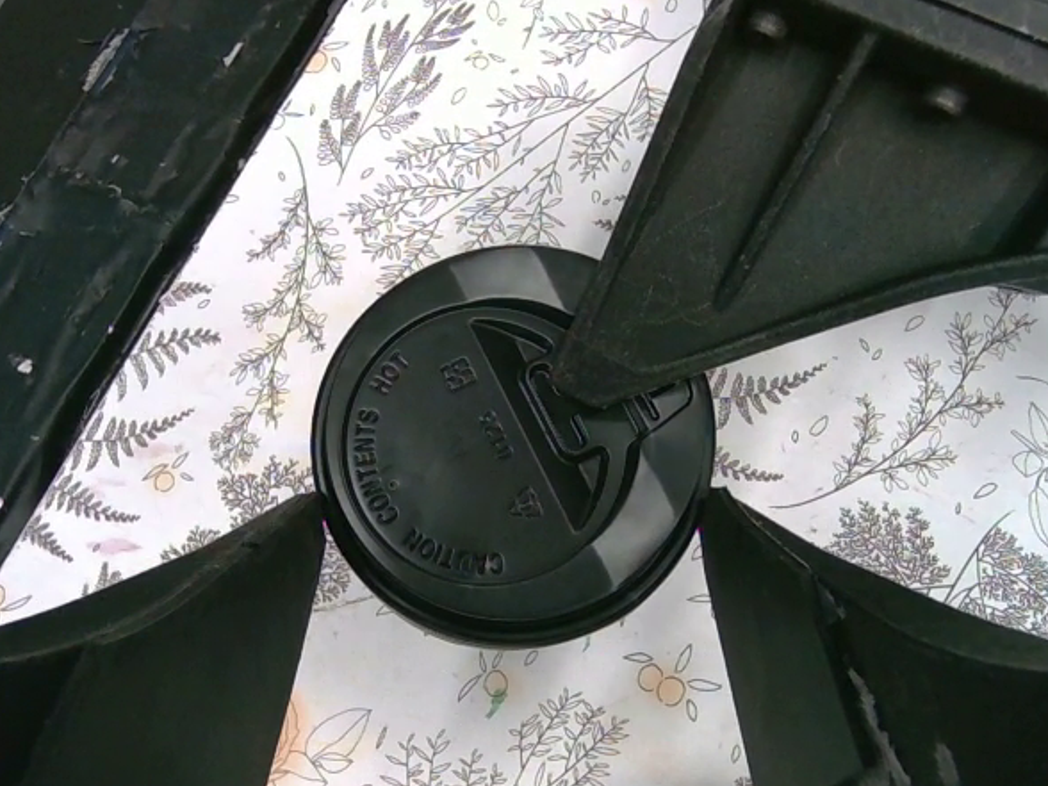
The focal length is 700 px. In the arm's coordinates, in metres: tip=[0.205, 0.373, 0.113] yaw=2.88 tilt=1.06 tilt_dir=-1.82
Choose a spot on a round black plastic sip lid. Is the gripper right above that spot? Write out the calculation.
Round black plastic sip lid: pixel (508, 512)
Where the gripper would land: (512, 511)
Error right in the picture ≈ -0.001 m
Error up in the picture ≈ -0.001 m
Picture right, in the arm's axes = (cos(yaw), sin(yaw)) = (cos(2.88), sin(2.88)) = (-0.966, 0.259)
Picture up, in the arm's axes = (-sin(yaw), cos(yaw)) = (-0.259, -0.966)
Move = error right · picture right + error up · picture up = -0.001 · (-0.966, 0.259) + (-0.001) · (-0.259, -0.966) = (0.001, 0.001) m
Goal = tip + move = (0.205, 0.373) + (0.001, 0.001) = (0.206, 0.374) m
Distance to move = √(0.001² + 0.001²) = 0.001 m
Lined up (within 0.02 m)? 0.001 < 0.02, so yes
